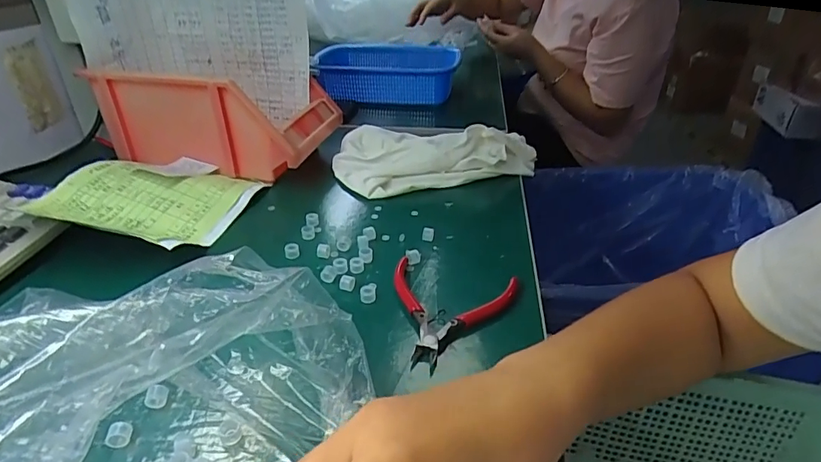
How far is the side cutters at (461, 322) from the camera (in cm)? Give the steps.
Edge pixels: (394, 288), (518, 288)
Physical size ~ 9.3 cm
Apparent size = 518 - 394 = 124 px
Focal length ~ 470 px
Depth = focal length * physical size / apparent size = 470 * 9.3 / 124 = 35.2 cm
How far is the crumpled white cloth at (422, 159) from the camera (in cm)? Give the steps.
Edge pixels: (332, 161), (535, 161)
Physical size ~ 25.4 cm
Apparent size = 535 - 332 = 203 px
Depth = focal length * physical size / apparent size = 470 * 25.4 / 203 = 58.8 cm
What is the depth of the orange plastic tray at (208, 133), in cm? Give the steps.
Edge pixels: (101, 115), (341, 122)
Physical size ~ 28.9 cm
Apparent size = sqrt((341 - 101)**2 + (122 - 115)**2) = 240 px
Depth = focal length * physical size / apparent size = 470 * 28.9 / 240 = 56.6 cm
